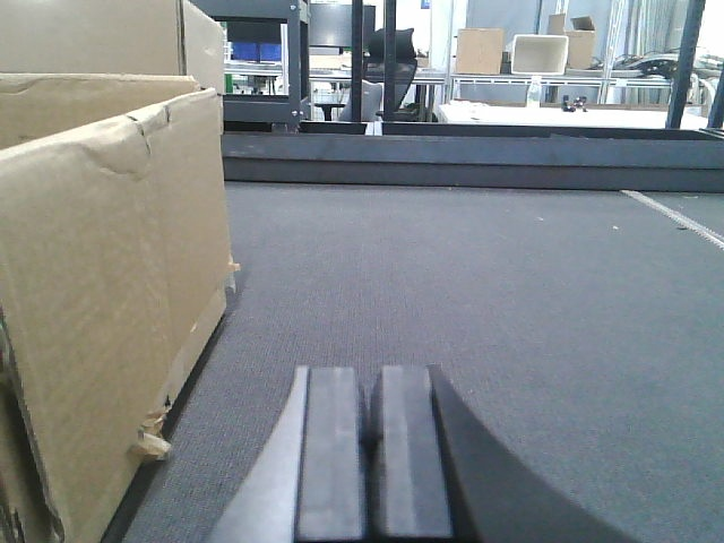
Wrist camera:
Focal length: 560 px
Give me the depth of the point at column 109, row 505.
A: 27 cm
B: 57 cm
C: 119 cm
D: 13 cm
A

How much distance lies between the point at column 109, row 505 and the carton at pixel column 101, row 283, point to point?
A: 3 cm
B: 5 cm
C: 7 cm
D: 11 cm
D

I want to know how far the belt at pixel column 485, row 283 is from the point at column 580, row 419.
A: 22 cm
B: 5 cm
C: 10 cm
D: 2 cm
A

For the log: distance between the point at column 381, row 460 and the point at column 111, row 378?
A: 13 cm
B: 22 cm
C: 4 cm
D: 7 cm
B

